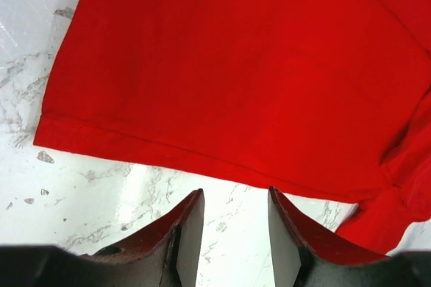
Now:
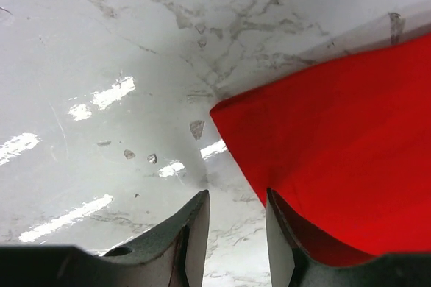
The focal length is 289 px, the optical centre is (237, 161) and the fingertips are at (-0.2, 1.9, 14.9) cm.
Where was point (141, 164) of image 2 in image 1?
[43, 200]
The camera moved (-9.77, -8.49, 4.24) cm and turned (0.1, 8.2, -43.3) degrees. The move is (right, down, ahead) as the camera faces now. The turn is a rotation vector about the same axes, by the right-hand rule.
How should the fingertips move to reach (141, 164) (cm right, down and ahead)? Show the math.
Same point in image 1: (43, 200)
Lens distortion: small
Corrected for the turn = (43, 200) rotated by (-0.1, -8.2, 43.3) degrees = (10, 29)
Shift in y = 29 - 164 = -135 px
Pixels from centre = 29 - 161 = -132 px
Depth = (focal length · move down - pixels from centre · move ahead) / shift = (289 · (-8.49) - (-132) · 4.24) / (-135) = (-2453.61 - (-559.68)) / (-135) = -1893.93 / (-135) = 14.0 cm
Right of the camera = (x - centre x) · depth / focal length = (141 - 237) · 14.0 / 289 = -4.7 cm
Down from the camera = (y - centre y) · depth / focal length = (164 - 161) · 14.0 / 289 = 0.1 cm
Offset = (right, down, depth) - fingertips = (-4.7, 0.1, 14.0) - (-0.2, 1.9, 14.9) = (-4.5, -1.8, -0.9) cm
Between the fingers? no
